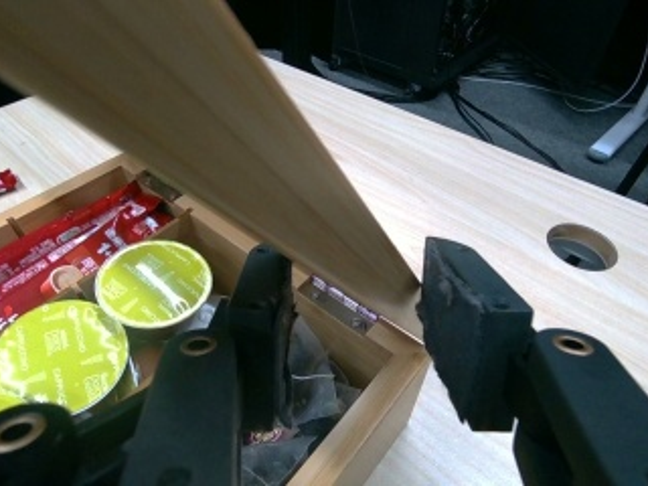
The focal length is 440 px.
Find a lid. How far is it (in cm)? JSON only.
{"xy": [59, 359], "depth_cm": 18.5}
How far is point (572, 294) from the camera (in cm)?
30.0
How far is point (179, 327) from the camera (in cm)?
20.0
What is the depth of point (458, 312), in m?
0.081
